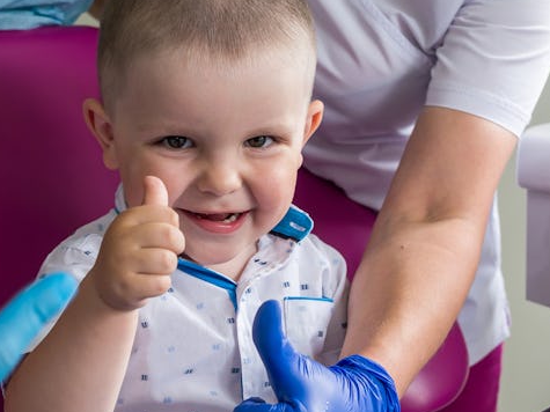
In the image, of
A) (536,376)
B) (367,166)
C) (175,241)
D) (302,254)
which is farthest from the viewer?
(536,376)

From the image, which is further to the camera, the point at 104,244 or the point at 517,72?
the point at 517,72

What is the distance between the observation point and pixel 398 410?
87 centimetres

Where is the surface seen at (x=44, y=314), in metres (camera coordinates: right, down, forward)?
(-0.11, 0.05, 0.50)

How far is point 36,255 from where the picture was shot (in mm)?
1032

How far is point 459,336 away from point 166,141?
430 mm

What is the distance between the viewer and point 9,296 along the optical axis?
3.28ft

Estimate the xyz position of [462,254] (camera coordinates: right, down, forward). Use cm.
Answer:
(18, 5, 106)

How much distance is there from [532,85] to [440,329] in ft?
0.95

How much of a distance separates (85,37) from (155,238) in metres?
0.46

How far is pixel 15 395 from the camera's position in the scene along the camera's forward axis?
0.84 metres

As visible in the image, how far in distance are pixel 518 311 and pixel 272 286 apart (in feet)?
3.85

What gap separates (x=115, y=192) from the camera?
110cm

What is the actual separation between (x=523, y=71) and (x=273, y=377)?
51 centimetres

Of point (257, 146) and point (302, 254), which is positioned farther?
point (302, 254)

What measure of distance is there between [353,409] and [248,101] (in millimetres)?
251

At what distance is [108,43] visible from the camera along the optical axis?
3.03 ft

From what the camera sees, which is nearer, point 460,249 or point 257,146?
point 257,146

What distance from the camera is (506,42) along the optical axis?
44.4 inches

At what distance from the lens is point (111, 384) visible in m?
0.80

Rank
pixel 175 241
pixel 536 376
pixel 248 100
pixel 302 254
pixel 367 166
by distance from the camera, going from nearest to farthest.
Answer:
1. pixel 175 241
2. pixel 248 100
3. pixel 302 254
4. pixel 367 166
5. pixel 536 376

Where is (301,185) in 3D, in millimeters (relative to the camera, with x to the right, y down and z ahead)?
(30, -23, 1233)

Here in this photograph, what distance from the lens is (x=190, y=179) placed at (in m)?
0.86
